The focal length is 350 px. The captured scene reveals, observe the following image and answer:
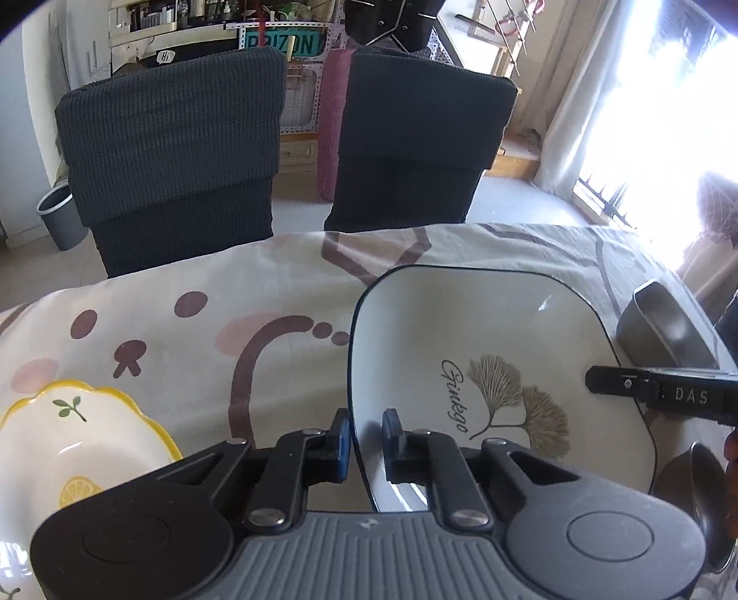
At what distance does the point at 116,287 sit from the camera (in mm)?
204

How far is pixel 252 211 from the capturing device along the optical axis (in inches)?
24.77

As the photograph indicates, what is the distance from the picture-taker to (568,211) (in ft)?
7.038

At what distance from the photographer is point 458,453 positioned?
85 millimetres

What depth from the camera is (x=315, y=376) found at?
194 mm

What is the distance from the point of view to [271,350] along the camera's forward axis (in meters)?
0.199

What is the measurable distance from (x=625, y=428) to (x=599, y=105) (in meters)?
2.763

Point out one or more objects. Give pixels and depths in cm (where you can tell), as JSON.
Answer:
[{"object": "yellow-rimmed dish", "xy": [79, 443]}, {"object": "square white plate", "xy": [489, 351], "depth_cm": 19.8}, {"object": "patterned tablecloth", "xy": [194, 296], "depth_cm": 21.1}]

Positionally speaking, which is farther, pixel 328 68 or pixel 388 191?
pixel 328 68

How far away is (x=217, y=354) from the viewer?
0.626 feet

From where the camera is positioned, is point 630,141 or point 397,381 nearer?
point 397,381

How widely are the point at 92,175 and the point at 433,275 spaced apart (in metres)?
0.566

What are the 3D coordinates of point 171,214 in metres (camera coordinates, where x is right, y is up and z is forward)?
(-0.358, 0.224, 0.531)

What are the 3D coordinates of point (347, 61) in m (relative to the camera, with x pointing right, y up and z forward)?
(-0.083, 1.145, 1.093)

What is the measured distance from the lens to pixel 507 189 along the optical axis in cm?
208.2

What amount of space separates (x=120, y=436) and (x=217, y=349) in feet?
0.263

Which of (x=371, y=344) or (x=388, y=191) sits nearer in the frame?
(x=371, y=344)

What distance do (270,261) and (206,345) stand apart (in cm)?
7.9
